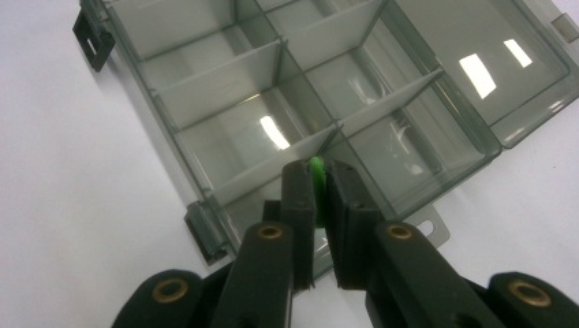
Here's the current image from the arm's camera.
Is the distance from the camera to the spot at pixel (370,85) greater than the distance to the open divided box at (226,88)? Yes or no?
yes
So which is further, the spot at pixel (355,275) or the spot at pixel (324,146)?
the spot at pixel (324,146)
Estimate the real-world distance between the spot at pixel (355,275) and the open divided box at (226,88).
0.110 m
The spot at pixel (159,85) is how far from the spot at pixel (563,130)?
0.253 m
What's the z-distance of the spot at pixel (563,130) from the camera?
0.191 m
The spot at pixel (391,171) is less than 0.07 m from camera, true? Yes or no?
no
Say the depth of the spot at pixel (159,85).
0.166 m
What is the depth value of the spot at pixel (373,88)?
0.182 m
